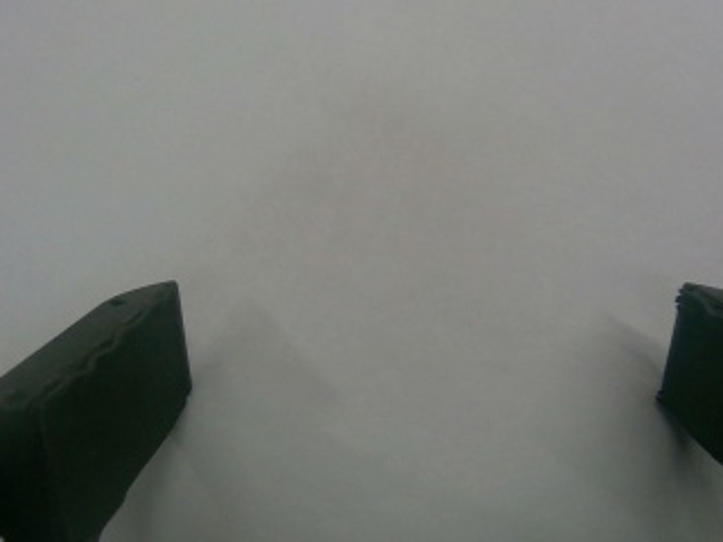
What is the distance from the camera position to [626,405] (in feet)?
0.308

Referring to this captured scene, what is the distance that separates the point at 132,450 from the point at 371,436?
42 millimetres

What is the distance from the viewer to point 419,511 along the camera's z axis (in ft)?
0.285

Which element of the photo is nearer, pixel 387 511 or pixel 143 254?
pixel 387 511

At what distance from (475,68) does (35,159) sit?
0.116 meters

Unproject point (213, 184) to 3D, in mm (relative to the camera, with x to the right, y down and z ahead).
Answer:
(-35, -21, 119)

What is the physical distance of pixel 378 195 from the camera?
0.116m

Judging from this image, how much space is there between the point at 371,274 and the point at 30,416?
6.8 cm

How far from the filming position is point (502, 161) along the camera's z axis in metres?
0.120

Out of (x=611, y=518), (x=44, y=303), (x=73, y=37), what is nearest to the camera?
(x=611, y=518)

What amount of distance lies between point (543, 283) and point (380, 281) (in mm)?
36

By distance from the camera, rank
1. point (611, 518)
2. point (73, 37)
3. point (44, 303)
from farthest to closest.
1. point (73, 37)
2. point (44, 303)
3. point (611, 518)

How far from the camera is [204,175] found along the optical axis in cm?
12.0

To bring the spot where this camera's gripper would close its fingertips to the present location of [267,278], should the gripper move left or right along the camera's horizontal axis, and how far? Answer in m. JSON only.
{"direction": "left", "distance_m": 0.034}

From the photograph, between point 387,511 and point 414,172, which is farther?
point 414,172

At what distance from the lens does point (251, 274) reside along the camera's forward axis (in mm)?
108

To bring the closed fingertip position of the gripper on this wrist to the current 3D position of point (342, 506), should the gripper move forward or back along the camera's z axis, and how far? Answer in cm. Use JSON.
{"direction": "back", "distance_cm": 2.4}

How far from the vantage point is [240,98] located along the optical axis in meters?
0.131

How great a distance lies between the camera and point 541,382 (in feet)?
0.315

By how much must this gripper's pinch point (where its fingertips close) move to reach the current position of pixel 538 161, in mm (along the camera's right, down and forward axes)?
(31, -34, 8)

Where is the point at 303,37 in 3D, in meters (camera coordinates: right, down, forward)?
(-0.016, -0.068, 0.142)

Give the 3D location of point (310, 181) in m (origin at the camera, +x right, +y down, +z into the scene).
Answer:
(-0.012, -0.021, 0.118)

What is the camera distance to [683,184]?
0.382 feet

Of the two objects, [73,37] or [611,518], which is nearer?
[611,518]

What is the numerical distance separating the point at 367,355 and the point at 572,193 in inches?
2.49

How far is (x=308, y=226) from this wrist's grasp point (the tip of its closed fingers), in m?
0.030

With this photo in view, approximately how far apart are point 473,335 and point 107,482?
6.8cm
